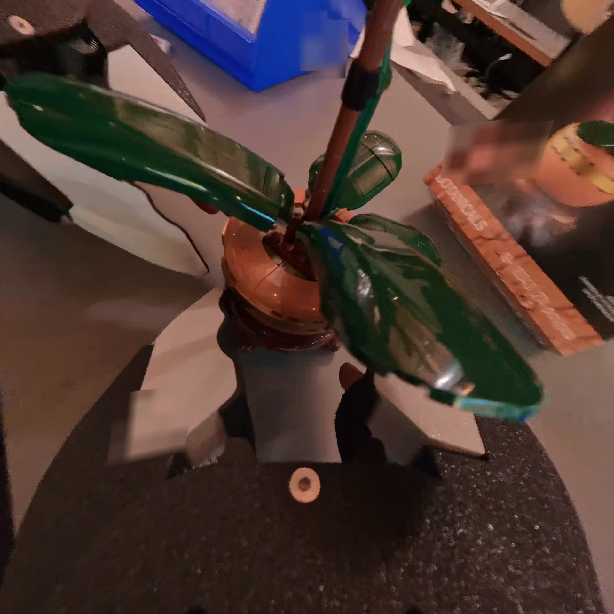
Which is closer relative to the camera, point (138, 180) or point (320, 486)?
point (320, 486)

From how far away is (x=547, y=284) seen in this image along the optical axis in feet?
0.637

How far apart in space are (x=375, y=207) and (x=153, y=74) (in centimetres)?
20.6

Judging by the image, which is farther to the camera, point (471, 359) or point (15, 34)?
point (15, 34)

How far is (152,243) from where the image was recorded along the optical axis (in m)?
0.117

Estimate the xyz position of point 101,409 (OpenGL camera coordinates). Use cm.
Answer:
(-5.3, -2.6, -6.7)

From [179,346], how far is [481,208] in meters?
0.255

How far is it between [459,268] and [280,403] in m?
0.223

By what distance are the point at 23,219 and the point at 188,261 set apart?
5.13 inches

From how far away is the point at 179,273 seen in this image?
0.176 m

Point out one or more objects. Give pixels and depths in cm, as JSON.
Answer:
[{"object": "pot", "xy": [265, 282], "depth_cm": 11.0}, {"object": "leaf", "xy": [415, 315], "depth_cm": 4.9}, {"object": "blue bin", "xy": [265, 43], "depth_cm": 26.2}]

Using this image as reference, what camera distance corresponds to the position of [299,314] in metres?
0.112

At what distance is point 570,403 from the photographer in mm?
217

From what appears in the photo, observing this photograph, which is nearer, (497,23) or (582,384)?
(582,384)

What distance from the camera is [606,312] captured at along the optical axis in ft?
0.574

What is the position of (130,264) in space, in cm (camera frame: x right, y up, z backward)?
(-11.6, 2.8, -16.9)

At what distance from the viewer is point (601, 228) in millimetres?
177

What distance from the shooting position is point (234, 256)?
0.113 metres
